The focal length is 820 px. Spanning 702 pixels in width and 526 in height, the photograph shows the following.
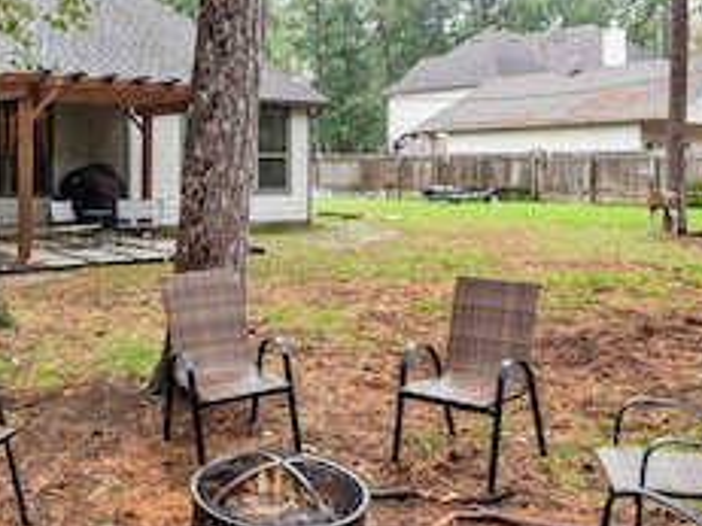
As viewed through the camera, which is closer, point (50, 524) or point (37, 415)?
point (50, 524)

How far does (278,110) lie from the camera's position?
16084 millimetres

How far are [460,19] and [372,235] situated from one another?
34128 mm

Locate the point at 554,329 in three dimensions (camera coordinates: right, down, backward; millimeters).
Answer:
(1713, 537, -7510)

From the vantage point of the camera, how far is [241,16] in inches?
186

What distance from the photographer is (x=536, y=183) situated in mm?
26526

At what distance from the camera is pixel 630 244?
1406cm

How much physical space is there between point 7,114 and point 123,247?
401cm

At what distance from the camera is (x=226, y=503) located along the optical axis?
9.79 ft

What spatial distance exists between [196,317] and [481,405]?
5.04ft

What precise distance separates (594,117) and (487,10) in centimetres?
2030

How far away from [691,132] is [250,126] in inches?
1053

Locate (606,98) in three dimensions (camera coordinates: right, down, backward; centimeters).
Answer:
(858, -579, -2910)

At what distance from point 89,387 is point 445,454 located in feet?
7.76

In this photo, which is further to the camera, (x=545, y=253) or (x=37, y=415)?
(x=545, y=253)

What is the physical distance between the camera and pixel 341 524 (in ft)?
9.01

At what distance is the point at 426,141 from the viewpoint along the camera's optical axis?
122 ft

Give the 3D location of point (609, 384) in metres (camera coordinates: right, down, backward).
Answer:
(1.67, 0.77, -5.84)

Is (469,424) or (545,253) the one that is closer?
(469,424)

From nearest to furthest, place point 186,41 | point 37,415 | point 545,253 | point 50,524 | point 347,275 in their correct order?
point 50,524, point 37,415, point 347,275, point 545,253, point 186,41

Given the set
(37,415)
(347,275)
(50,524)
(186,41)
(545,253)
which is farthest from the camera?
(186,41)

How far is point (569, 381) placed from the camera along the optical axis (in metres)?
5.92

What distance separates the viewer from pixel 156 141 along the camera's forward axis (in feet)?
48.8
